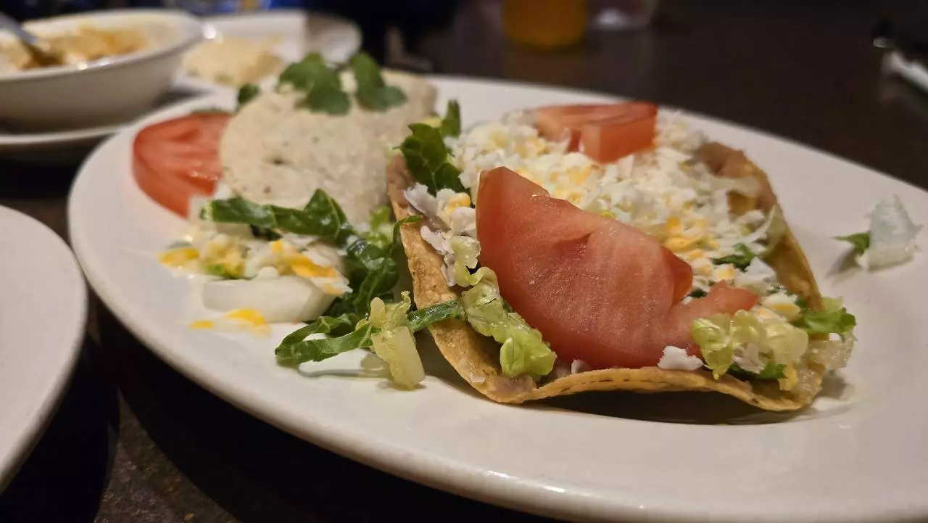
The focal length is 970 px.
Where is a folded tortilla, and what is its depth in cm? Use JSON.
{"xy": [524, 388], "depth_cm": 26.8}
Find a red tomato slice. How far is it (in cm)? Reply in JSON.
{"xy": [589, 276], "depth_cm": 28.3}
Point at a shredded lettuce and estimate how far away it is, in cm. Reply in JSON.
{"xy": [355, 330], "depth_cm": 28.7}
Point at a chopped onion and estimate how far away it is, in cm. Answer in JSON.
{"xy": [269, 297], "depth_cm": 30.5}
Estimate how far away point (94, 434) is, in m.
0.291
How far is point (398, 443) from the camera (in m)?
0.239
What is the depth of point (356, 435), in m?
0.242
